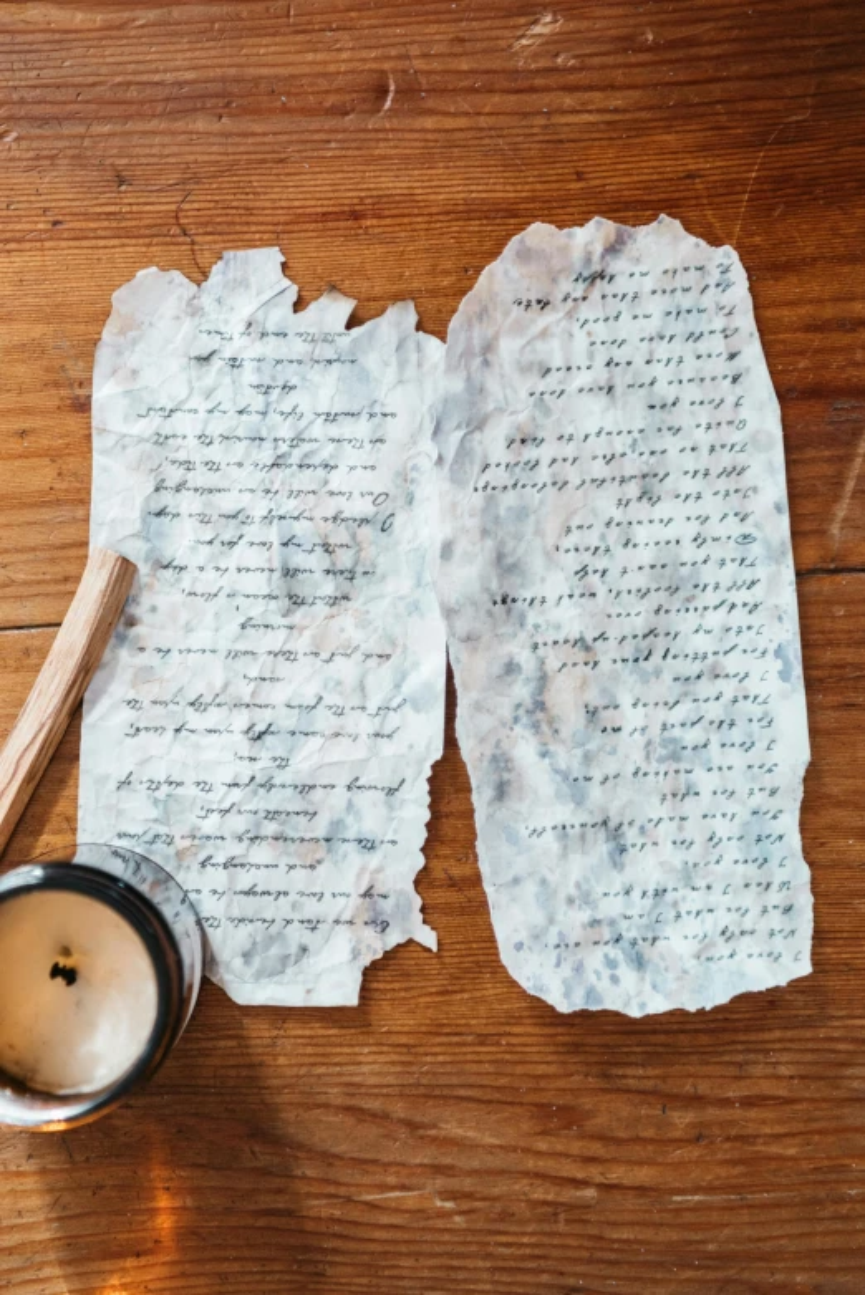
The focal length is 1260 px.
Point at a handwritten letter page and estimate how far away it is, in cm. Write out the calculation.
Location: (622, 621)
Endpoints: (589, 224), (655, 1006)
Size in the image = √((655 - 589)² + (1006 - 224)²) = 785 px
Actual size ≈ 27.0 cm
Distance = focal length × actual size / size in the image = 1260 × 27.0 / 785 = 43.3 cm
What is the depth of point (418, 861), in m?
0.431
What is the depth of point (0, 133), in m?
0.443
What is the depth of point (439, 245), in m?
0.434
